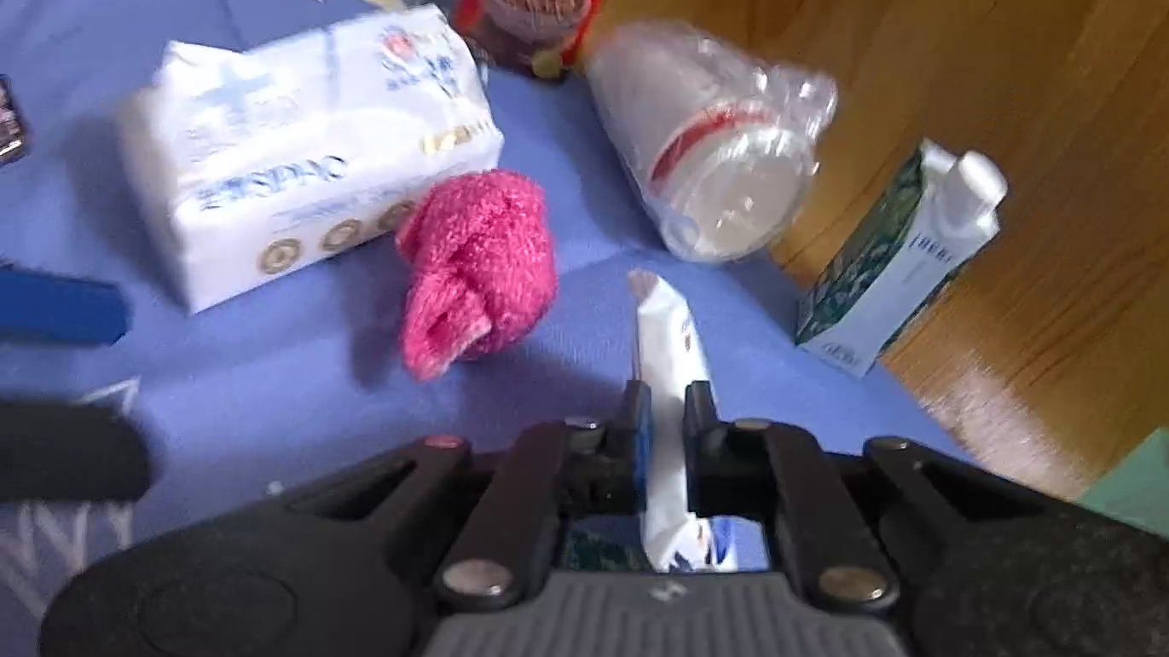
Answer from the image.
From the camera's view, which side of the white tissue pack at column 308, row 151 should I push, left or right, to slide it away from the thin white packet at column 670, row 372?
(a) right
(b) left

a

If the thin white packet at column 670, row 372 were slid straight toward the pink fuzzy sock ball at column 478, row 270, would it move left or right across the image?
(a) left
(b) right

a

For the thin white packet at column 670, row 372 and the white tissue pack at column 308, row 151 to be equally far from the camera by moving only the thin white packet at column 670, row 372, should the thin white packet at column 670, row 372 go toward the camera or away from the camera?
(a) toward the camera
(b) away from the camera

b

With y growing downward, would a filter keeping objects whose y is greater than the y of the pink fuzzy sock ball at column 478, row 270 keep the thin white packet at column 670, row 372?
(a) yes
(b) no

a

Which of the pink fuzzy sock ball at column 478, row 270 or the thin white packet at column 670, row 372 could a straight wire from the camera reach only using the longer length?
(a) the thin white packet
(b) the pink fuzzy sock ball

b

